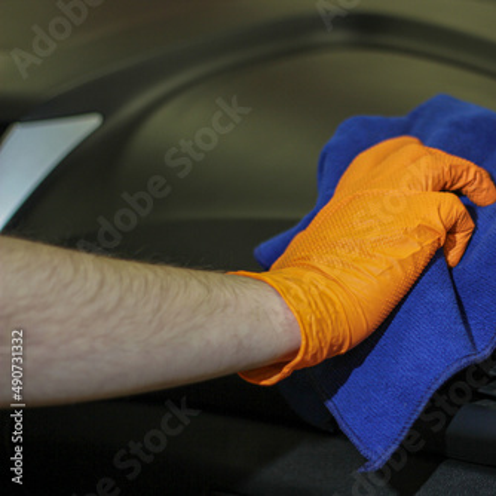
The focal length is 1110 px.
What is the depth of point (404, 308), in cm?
79.7
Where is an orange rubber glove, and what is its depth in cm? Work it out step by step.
Position in the image: (373, 247)
Opposite edges: (248, 380), (453, 158)
Span in the image = √((453 - 248)² + (380 - 158)²) = 302 px
Real span ≈ 21.8 cm
Distance = focal length × real span / span in the image = 1110 × 21.8 / 302 = 80.1 cm
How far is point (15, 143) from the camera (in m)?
1.113
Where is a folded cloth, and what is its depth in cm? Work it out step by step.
Position in the image: (440, 294)
Opposite edges: (363, 470), (490, 110)
Span in the image = √((490 - 363)² + (470 - 110)²) = 382 px
Real span ≈ 27.7 cm
Distance = focal length × real span / span in the image = 1110 × 27.7 / 382 = 80.5 cm
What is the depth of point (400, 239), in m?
0.789
